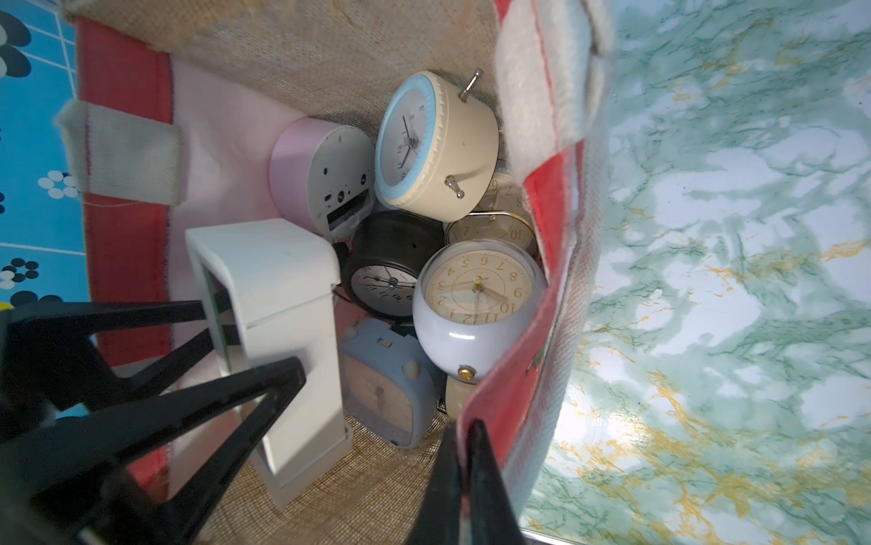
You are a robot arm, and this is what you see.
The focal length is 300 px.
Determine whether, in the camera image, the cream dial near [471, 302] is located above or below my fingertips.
above
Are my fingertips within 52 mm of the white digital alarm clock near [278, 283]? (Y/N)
N
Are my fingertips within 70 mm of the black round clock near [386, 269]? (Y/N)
N
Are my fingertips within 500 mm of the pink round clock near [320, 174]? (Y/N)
Y
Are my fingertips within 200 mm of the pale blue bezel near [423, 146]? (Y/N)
Y
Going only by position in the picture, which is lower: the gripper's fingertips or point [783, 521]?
point [783, 521]
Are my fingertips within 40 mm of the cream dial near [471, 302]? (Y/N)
N
